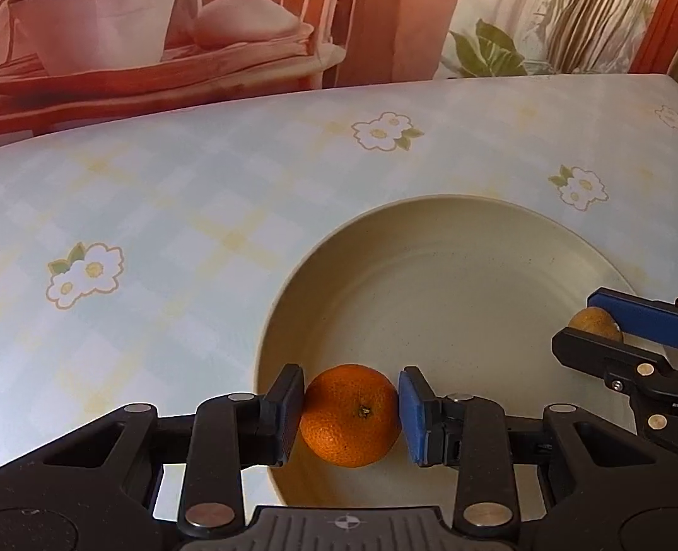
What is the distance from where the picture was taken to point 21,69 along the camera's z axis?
310 mm

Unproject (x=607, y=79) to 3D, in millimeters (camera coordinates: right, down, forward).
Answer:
(264, -192, 382)

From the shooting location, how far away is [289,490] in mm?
153

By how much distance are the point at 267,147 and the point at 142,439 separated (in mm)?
225

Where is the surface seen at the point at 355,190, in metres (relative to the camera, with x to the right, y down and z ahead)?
(0.009, -0.048, 0.265)

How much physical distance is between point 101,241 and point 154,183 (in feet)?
0.156

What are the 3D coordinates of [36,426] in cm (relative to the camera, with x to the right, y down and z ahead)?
(-13.9, 7.0, 17.7)

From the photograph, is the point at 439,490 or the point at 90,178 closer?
the point at 439,490

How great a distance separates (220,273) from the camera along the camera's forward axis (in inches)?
9.02

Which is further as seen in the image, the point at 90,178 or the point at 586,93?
the point at 586,93

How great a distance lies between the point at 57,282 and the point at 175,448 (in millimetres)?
170

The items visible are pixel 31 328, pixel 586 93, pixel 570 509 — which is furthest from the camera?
pixel 586 93

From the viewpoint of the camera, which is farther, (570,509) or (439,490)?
(439,490)

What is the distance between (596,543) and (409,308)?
0.173m

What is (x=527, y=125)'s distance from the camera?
1.040ft

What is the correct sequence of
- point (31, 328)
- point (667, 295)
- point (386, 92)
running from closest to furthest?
point (31, 328) < point (667, 295) < point (386, 92)

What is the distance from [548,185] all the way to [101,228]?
0.898 feet

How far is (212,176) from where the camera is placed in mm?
263

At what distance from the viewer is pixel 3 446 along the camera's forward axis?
0.169 metres

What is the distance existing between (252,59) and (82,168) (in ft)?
0.624

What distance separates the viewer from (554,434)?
0.086m

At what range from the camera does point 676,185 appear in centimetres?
30.4

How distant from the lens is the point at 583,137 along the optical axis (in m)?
0.318
